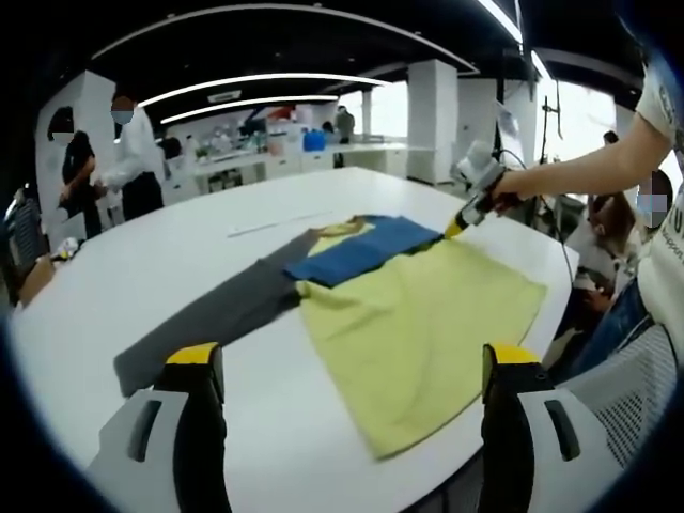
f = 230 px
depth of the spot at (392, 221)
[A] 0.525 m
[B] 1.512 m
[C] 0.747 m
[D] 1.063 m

[A] 0.525 m

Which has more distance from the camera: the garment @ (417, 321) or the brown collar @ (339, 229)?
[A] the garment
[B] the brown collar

[B] the brown collar

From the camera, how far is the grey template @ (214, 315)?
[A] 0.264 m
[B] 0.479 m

[A] 0.264 m

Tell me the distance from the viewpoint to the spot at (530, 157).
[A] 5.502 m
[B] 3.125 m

[B] 3.125 m

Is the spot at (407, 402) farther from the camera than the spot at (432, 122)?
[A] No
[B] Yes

[A] No

